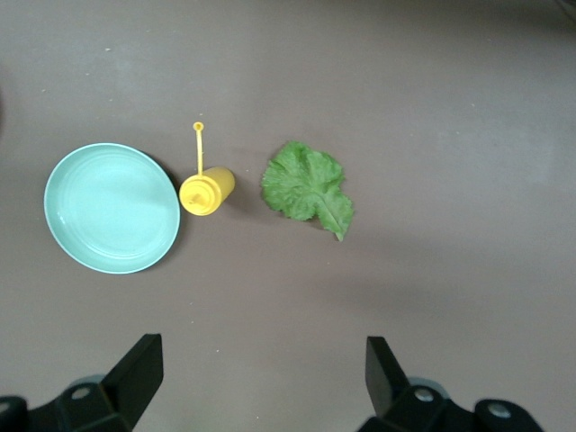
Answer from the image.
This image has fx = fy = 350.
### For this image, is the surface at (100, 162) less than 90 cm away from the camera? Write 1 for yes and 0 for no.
1

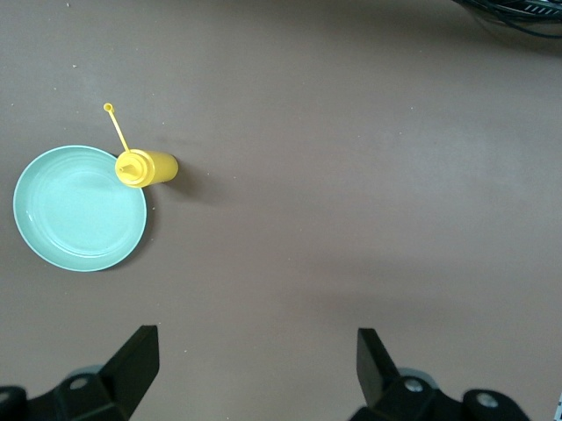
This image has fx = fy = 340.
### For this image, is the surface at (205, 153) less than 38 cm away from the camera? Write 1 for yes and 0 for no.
0

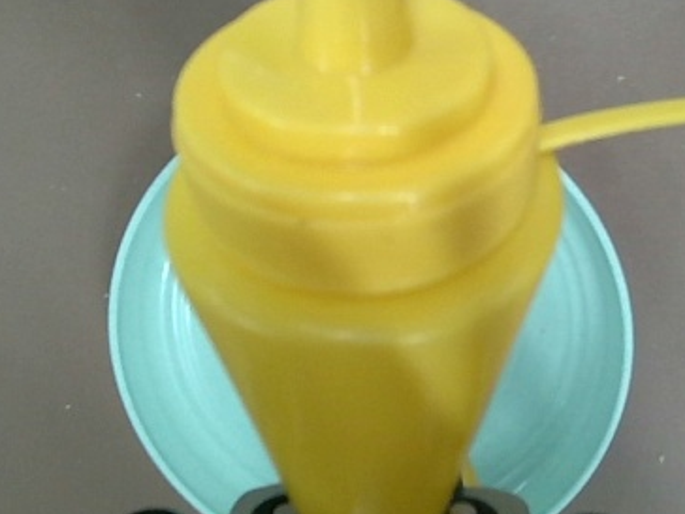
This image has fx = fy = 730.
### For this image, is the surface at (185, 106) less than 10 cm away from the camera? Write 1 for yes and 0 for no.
1

